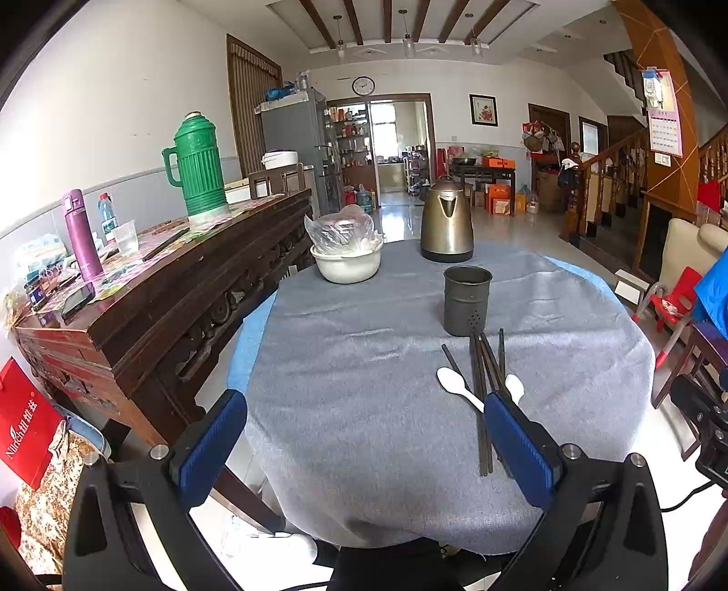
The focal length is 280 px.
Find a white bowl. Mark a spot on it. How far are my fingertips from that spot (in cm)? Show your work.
Where the fingertips would meet: at (362, 384), depth ~ 13.1 cm
White bowl: at (340, 269), depth ~ 64.9 cm
Ahead = object depth - fingertip depth = 64.9 - 13.1 = 51.8 cm
Right of the fingertips ~ -5.4 cm
Down from the fingertips ~ -13.4 cm
Total distance = sqrt(ahead**2 + right**2 + down**2) = sqrt(51.8**2 + (-5.4)**2 + (-13.4)**2) = 53.8 cm
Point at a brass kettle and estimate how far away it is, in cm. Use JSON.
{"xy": [446, 237], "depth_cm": 70.7}
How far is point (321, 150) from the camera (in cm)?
273.0
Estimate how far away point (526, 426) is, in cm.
8.0
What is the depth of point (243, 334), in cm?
51.9
